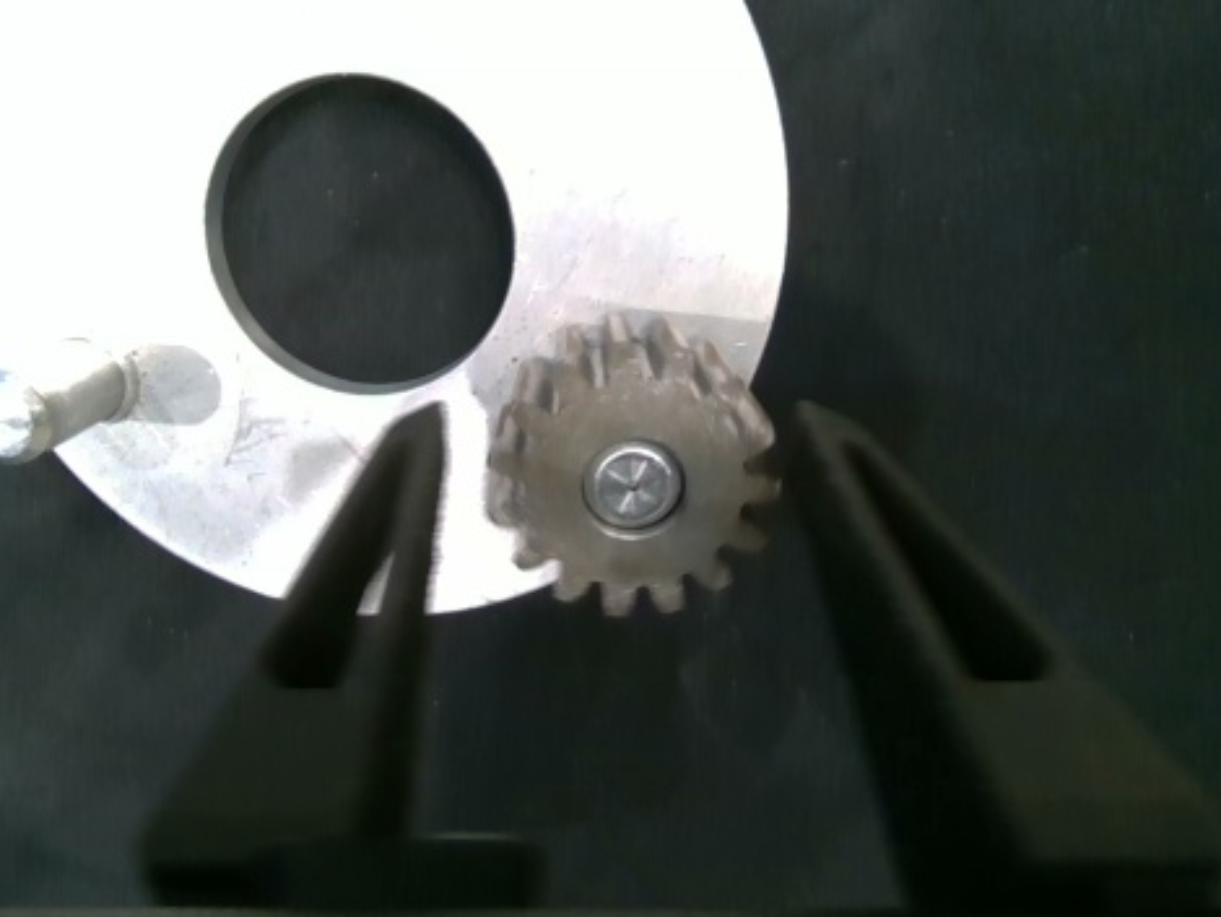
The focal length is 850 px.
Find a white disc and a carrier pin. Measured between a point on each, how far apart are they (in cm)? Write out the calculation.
White disc: pixel (661, 157), depth: about 13.3 cm
Carrier pin: pixel (84, 398), depth: about 13.8 cm
Gap across the image: about 10.1 cm
Depth gap = 13.8 - 13.3 = 0.5 cm
Straight-line distance = sqrt(gap across the image^2 + depth gap^2) = sqrt(10.1^2 + 0.5^2) = 10.1 cm
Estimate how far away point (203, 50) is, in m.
0.13
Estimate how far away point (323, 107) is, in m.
0.14
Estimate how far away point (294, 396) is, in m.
0.15
